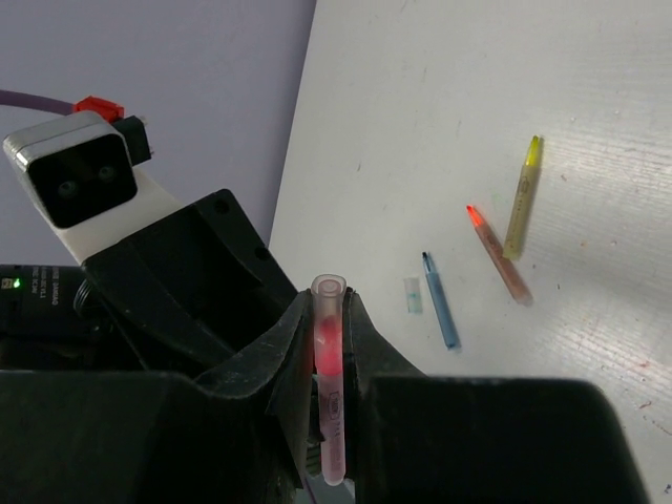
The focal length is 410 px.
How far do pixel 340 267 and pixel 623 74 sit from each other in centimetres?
38.7

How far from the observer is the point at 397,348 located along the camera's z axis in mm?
484

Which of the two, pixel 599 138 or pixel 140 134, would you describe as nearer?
pixel 140 134

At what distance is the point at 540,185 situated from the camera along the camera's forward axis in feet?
1.14

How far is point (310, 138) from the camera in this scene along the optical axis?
66.5cm

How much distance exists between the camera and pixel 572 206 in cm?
32.4

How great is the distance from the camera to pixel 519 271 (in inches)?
14.20

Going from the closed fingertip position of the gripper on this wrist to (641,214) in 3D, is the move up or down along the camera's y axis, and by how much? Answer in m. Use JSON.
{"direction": "up", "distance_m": 0.043}

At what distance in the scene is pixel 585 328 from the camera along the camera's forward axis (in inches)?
12.34

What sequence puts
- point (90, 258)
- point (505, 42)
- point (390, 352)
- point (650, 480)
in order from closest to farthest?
point (390, 352) → point (90, 258) → point (650, 480) → point (505, 42)

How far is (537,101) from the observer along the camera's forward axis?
1.149 ft

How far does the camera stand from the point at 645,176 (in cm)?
28.4

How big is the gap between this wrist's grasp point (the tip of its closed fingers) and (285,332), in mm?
47

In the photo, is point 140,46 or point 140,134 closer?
point 140,134

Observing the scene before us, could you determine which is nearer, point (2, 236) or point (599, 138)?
point (599, 138)

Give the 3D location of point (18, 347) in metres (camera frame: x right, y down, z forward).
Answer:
(-0.180, 0.054, 0.225)

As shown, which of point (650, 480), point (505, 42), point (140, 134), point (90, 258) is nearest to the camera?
point (90, 258)

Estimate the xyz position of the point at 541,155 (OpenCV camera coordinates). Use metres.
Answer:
(0.166, -0.079, 0.346)

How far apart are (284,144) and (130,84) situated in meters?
0.26

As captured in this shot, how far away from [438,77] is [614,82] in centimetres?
18.4

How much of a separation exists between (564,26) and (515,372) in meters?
0.29

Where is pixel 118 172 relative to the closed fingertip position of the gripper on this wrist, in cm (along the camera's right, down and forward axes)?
(-10.0, -5.5, 4.2)

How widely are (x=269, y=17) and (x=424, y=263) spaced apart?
0.49 meters

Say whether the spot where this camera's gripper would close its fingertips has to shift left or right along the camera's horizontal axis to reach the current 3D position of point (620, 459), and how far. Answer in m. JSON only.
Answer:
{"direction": "right", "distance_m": 0.026}

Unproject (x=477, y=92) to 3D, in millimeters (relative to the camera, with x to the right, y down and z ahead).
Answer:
(130, -153, 401)

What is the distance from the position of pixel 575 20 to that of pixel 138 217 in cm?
35.3

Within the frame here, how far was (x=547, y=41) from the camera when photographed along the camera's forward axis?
344 mm
